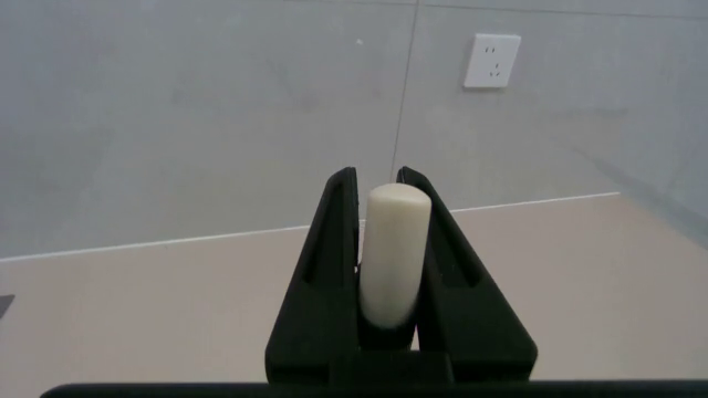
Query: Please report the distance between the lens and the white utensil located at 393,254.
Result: 7.5 cm
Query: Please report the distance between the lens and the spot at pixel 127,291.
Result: 54.3 cm
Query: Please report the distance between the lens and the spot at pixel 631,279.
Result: 62.8 cm
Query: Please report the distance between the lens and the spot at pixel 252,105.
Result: 52.9 cm
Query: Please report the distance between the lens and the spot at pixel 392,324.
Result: 8.0 cm
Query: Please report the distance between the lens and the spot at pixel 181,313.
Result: 51.8 cm
